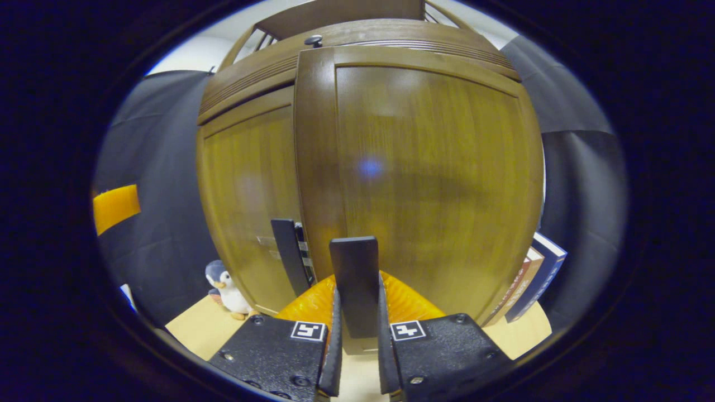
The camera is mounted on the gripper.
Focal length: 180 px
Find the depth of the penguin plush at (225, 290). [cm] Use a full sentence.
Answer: The penguin plush at (225, 290) appears at a camera distance of 35.3 cm.
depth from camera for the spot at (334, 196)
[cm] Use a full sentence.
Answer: From the lens, the spot at (334, 196) is about 17.6 cm away.
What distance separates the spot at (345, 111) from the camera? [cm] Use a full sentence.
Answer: Seen from the camera, the spot at (345, 111) lies at a depth of 16.3 cm.
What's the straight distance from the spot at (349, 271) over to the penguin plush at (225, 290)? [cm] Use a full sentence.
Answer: The estimated distance from the penguin plush at (225, 290) to the spot at (349, 271) is 50.1 cm.
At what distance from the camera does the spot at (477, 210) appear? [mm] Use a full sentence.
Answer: The spot at (477, 210) is at a depth of 166 mm.
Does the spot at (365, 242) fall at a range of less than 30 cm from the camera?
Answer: yes
